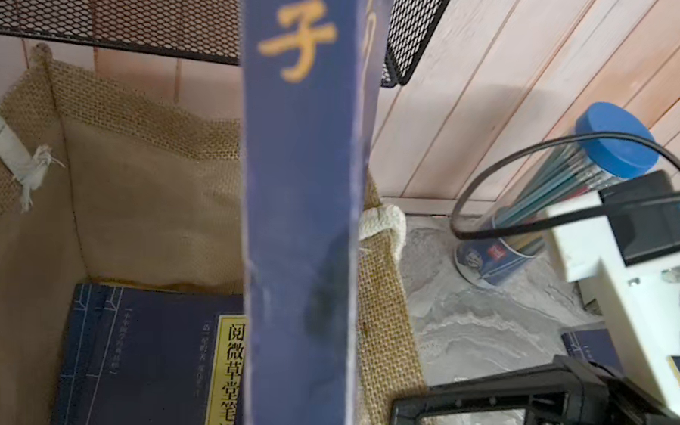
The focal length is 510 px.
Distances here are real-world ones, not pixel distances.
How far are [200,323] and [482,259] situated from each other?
0.307 metres

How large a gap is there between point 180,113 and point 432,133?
0.354m

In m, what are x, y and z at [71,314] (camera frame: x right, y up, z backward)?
(-0.201, -0.072, -0.356)

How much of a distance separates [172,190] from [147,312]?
114 mm

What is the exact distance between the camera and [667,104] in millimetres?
626

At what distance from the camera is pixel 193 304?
386 millimetres

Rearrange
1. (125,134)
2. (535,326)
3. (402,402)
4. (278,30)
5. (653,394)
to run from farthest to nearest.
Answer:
1. (535,326)
2. (125,134)
3. (402,402)
4. (653,394)
5. (278,30)

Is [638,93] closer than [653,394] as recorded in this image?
No

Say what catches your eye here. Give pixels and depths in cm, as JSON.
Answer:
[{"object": "yellow label", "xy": [225, 383], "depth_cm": 35.8}]

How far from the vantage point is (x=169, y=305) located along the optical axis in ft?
1.251

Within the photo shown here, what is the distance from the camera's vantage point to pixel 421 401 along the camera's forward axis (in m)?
0.223

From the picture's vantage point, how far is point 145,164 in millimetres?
292

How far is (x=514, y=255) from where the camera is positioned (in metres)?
0.525

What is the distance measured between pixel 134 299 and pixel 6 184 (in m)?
0.171

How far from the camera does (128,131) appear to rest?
0.901 ft

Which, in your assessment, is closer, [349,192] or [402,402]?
[349,192]

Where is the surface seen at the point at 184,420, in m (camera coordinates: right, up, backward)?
(-0.111, -0.137, -0.338)

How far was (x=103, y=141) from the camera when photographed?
0.914 ft
